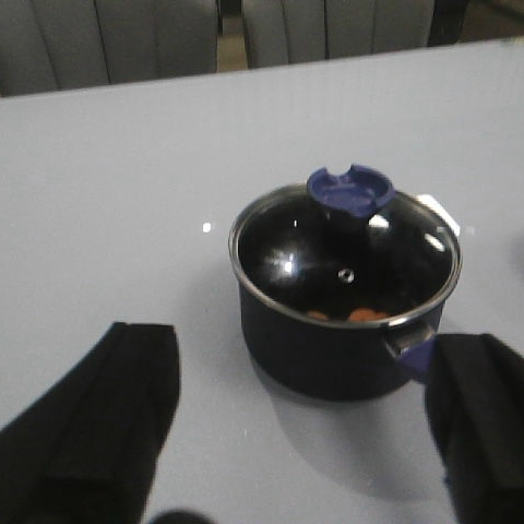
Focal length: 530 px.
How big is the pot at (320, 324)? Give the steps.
Actual span ~ 16.0 cm
Opposite edges: (333, 176), (368, 397)
Span in the image = sqrt((368 - 333)**2 + (397 - 176)**2) = 224 px
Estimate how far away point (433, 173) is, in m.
0.659
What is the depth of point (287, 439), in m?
0.370
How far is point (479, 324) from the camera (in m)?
0.456
